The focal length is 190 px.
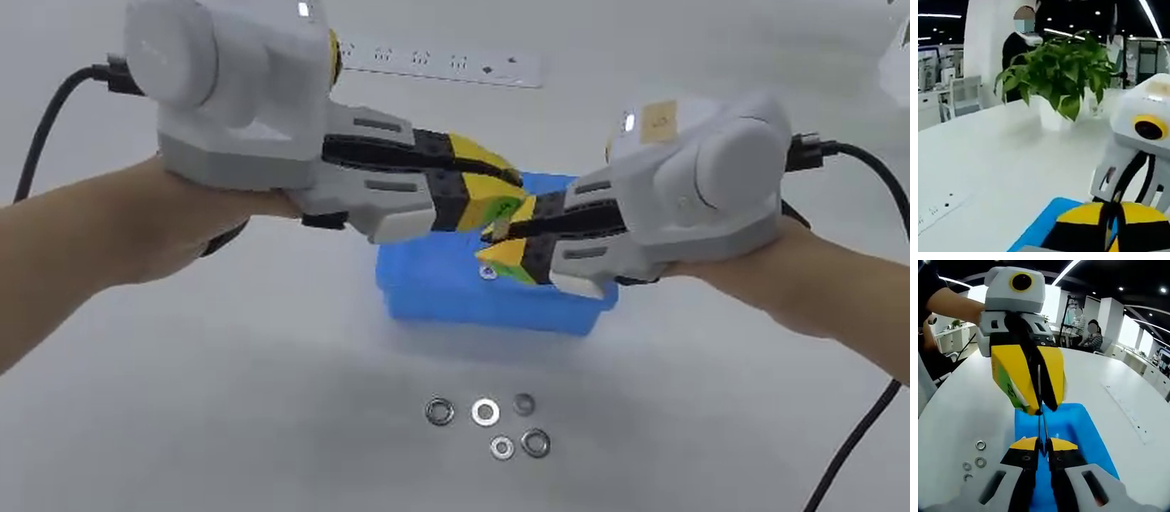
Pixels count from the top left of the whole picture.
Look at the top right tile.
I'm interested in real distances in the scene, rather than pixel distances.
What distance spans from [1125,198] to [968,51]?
370.5 centimetres

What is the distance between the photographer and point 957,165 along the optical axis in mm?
462

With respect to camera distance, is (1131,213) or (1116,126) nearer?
(1131,213)

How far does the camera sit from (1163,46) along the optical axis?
4.267 metres

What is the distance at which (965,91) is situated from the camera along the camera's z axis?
7.886 ft

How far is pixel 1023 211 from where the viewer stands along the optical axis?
0.983 feet

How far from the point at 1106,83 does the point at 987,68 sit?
9.102ft

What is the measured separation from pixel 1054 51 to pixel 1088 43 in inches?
4.50

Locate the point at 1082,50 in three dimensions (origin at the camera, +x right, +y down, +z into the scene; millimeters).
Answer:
(114, -242, 563)

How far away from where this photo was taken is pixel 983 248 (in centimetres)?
22.3

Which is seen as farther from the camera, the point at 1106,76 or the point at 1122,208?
the point at 1106,76

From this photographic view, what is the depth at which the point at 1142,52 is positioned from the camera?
4726 millimetres

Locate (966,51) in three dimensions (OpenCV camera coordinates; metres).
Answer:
(-1.617, -1.358, 3.288)

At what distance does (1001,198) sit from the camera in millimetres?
334

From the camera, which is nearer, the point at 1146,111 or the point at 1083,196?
the point at 1146,111

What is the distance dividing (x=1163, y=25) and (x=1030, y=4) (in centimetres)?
393.3

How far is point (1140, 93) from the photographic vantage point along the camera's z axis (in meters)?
0.120
